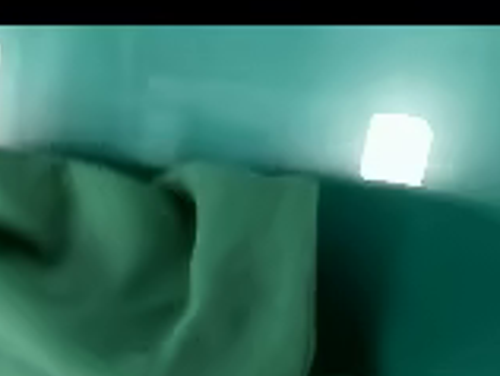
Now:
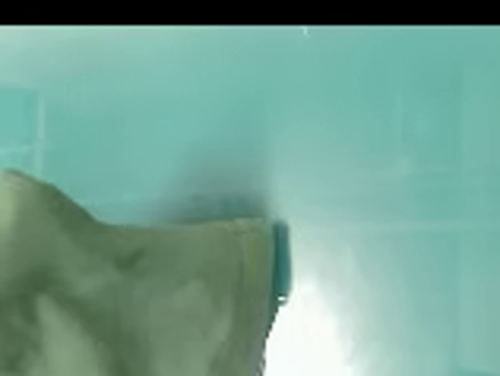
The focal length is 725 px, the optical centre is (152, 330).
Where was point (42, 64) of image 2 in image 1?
out of view
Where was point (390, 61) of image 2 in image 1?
out of view
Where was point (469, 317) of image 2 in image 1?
out of view
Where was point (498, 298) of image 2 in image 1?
out of view
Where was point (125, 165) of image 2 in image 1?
out of view
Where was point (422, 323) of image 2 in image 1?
out of view
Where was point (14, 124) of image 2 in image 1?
out of view
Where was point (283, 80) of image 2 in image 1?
out of view
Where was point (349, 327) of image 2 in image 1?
out of view
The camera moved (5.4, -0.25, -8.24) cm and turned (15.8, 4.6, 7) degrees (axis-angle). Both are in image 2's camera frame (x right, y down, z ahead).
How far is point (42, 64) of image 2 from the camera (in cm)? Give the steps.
In image 1: out of view, so can't triangulate
Depth by eye ≈ 40.2 cm
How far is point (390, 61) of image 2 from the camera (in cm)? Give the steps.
In image 1: out of view, so can't triangulate
Depth by eye ≈ 30.8 cm
